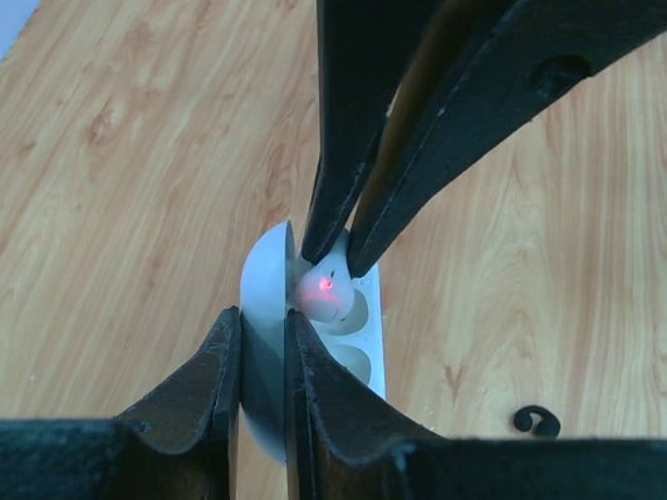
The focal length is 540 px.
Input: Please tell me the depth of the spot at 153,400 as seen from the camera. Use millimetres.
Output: 83 mm
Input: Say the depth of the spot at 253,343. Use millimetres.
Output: 137 mm
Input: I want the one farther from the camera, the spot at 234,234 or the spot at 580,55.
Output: the spot at 234,234
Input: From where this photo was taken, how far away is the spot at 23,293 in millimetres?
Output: 418 mm
